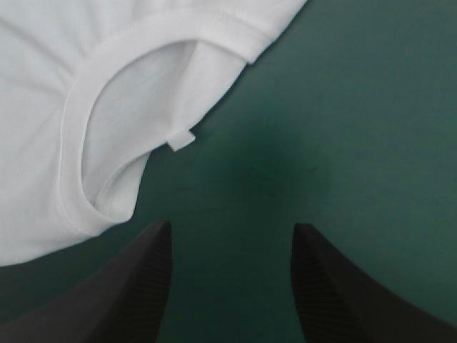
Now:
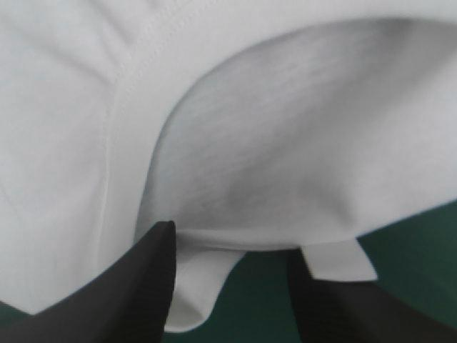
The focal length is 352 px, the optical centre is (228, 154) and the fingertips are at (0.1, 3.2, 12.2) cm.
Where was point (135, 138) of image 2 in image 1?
[75, 119]
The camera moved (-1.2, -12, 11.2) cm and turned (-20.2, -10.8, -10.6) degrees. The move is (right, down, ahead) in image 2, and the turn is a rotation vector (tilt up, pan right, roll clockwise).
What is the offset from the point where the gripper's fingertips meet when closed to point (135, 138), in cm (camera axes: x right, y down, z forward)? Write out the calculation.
In image 1: (75, 119)
Lens distortion: small
With the camera's turn undone = (75, 119) rotated by (20.2, 10.8, 10.6) degrees = (157, -34)
Parallax in y = -34 − 138 = -172 px
Pixels from centre = -34 − 154 = -188 px
Depth = (focal length × move down − pixels from centre × move ahead) / parallax = (352 × (-12) − (-188) × 11.2) / (-172) = (-4224 − (-2105.6)) / (-172) = -2118.4 / (-172) = 12.3 cm
Right of the camera = (x − centre x) × depth / focal length = (135 − 228) × 12.3 / 352 = -3.2 cm
Down from the camera = (y − centre y) × depth / focal length = (138 − 154) × 12.3 / 352 = -0.6 cm
From the fingertips = (right, down, depth) − fingertips = (-3.2, -0.6, 12.3) − (0.1, 3.2, 12.2) = (-3.3, -3.8, 0.1) cm
Between the fingers? no
